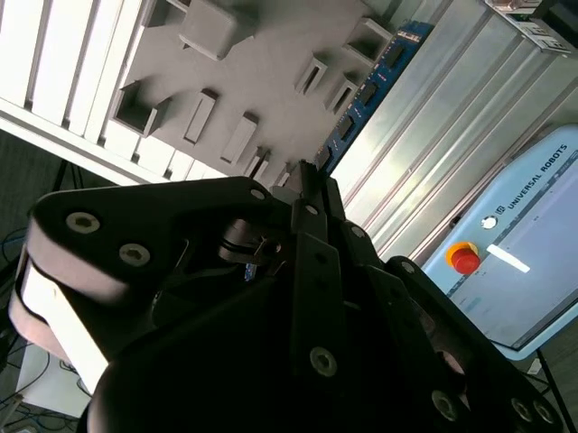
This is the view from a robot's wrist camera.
In three-dimensional space, how far apart are point (547, 52) and point (376, 120)? Answer in inches. Round it. Format: JSON

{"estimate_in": 7}

quick q: point (547, 52) under 20 inches from the cam? Format: JSON

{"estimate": true}

Quick one: depth of point (358, 32)? Answer in inches. Round it. Format: JSON

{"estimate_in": 13}

Determine whether point (544, 216) or point (468, 14) is closer to the camera. Format: JSON

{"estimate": "point (468, 14)"}

So how far away from us is point (376, 120) in this picture? Answer in inches. Round it. Format: JSON

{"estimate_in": 15}

